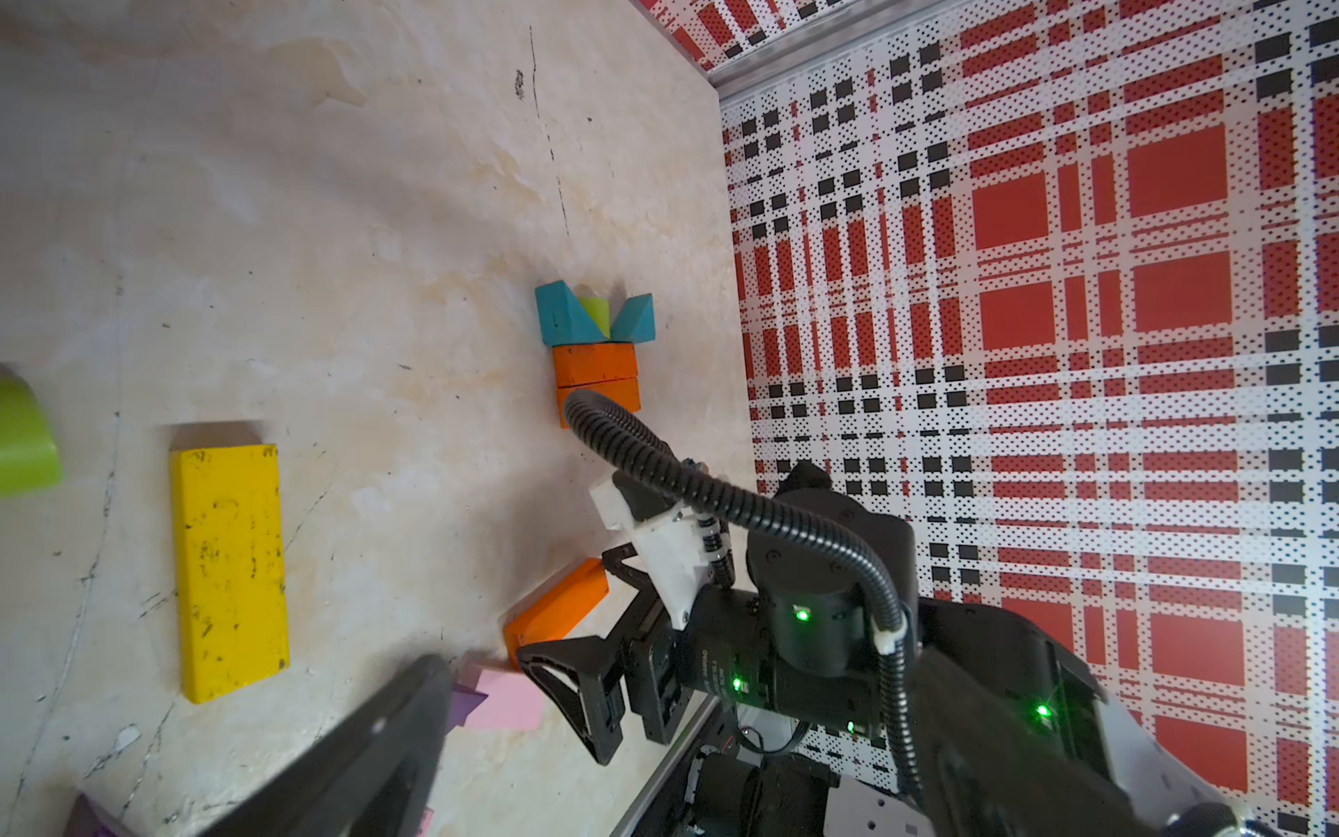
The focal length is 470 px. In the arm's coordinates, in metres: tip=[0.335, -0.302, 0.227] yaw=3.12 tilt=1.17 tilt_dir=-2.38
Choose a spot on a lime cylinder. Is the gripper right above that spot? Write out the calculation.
Lime cylinder: pixel (595, 314)
Going straight down, the gripper lands at: (271, 610)
Error right in the image ≈ 0.178 m
Error up in the image ≈ 0.190 m
Image right, in the arm's axes = (cos(yaw), sin(yaw)) = (cos(3.12), sin(3.12)) = (-1.000, 0.022)
Image up, in the arm's axes = (-sin(yaw), cos(yaw)) = (-0.022, -1.000)
Move = error right * image right + error up * image up = 0.178 * (-1.000, 0.022) + 0.190 * (-0.022, -1.000) = (-0.182, -0.186) m
Goal = tip + move = (0.335, -0.302) + (-0.182, -0.186) = (0.153, -0.488) m
Length of the move = sqrt((-0.182)^2 + (-0.186)^2) = 0.260 m
Lined up (within 0.02 m)? 0.260 >= 0.02, so no
